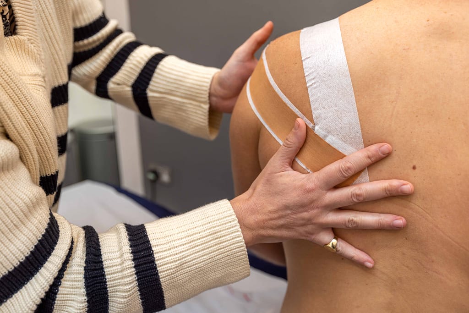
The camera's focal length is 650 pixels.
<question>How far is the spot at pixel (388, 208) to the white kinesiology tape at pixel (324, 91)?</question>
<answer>~138 mm</answer>
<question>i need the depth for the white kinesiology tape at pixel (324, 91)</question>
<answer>~665 mm</answer>
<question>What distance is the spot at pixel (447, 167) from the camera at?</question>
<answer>~637 mm</answer>
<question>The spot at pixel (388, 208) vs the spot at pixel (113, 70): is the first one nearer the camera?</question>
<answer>yes</answer>
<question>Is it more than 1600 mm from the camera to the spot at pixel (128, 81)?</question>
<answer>no</answer>
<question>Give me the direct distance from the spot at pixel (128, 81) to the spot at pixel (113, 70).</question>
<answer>~27 mm</answer>
